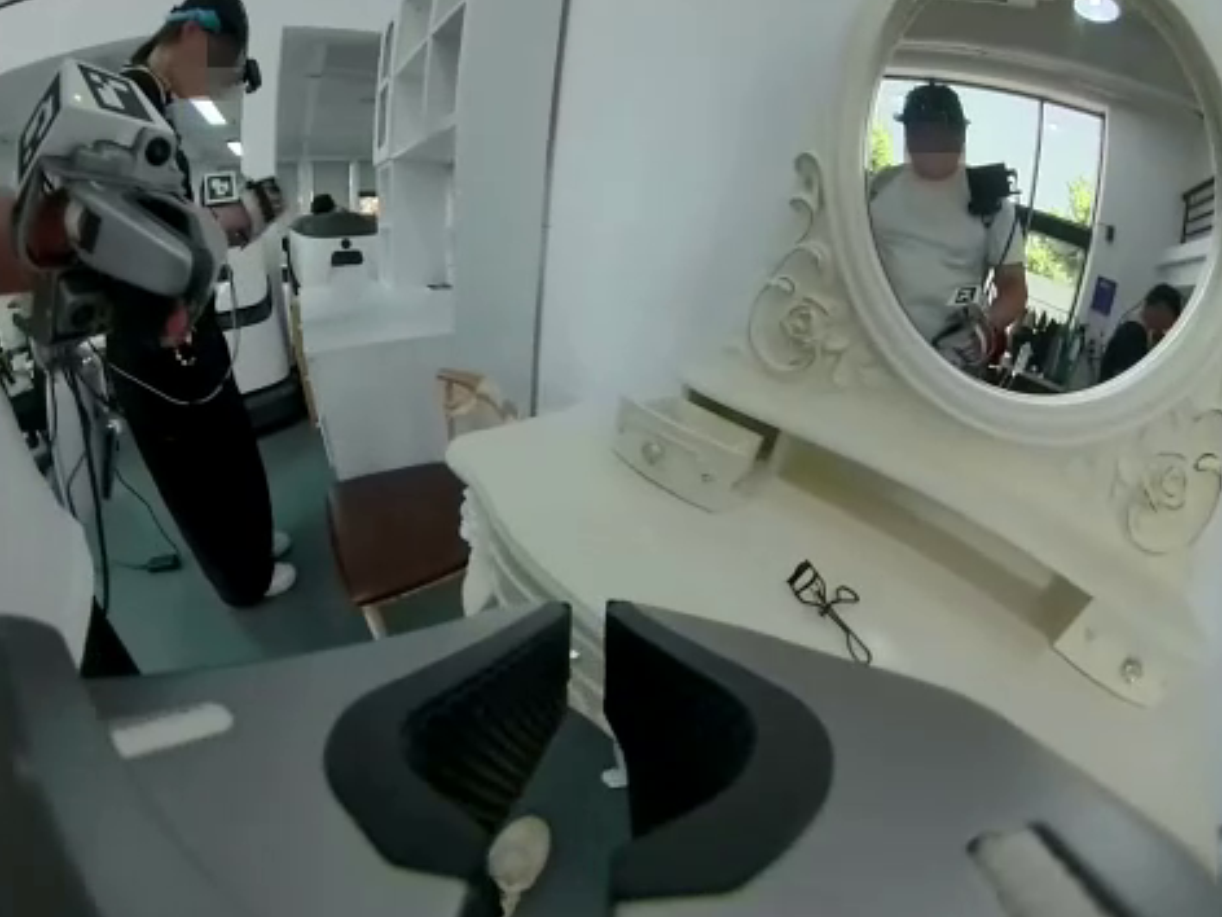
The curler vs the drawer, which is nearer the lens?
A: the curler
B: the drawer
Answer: A
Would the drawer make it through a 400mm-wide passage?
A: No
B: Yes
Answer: B
